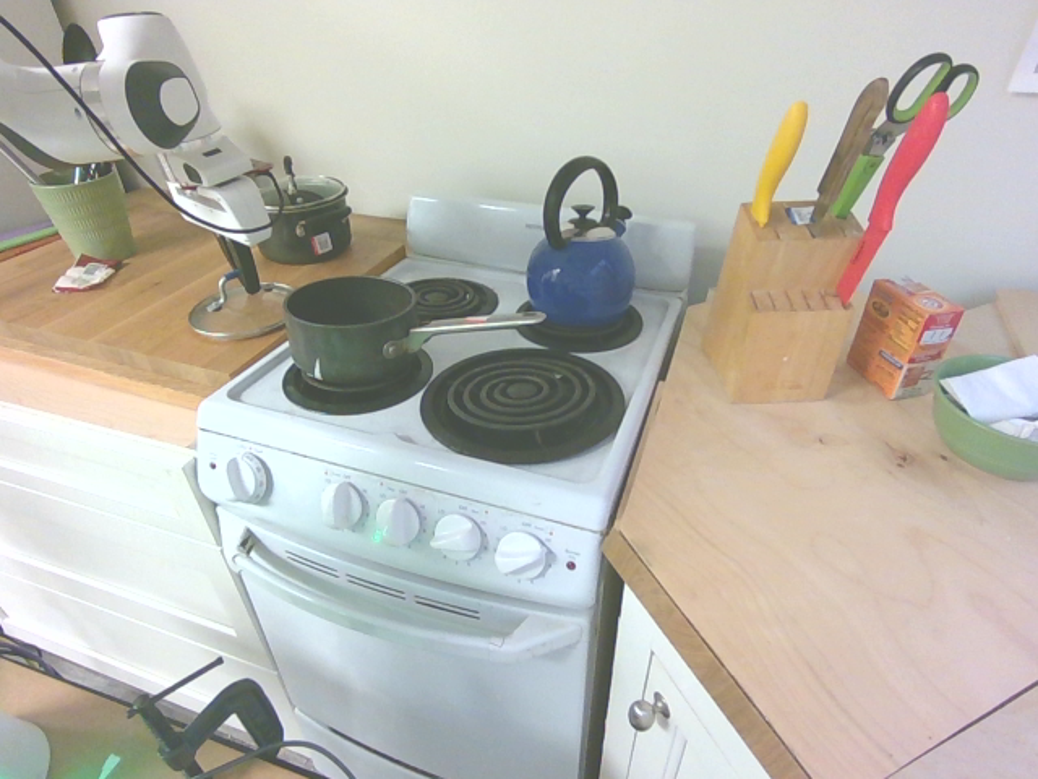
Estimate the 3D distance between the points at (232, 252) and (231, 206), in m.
0.114
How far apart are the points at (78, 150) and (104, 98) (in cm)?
7.2
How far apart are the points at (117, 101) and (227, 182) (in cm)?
14.2
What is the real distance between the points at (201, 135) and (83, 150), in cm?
12.9
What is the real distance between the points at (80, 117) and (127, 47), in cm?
8.9
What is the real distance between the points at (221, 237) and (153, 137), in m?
0.204
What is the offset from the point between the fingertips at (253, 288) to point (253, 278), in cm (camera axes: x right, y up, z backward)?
0.7, 1.1, 1.6
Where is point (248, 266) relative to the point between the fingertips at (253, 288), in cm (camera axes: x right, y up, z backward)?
0.6, 2.4, 3.0
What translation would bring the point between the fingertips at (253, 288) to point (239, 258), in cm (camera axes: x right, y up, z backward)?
0.0, 3.2, 4.7
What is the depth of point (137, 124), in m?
0.637
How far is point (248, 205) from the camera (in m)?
0.761
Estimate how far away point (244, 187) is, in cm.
75.6
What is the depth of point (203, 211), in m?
0.821
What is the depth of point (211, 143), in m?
0.757
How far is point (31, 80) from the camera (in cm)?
63.2
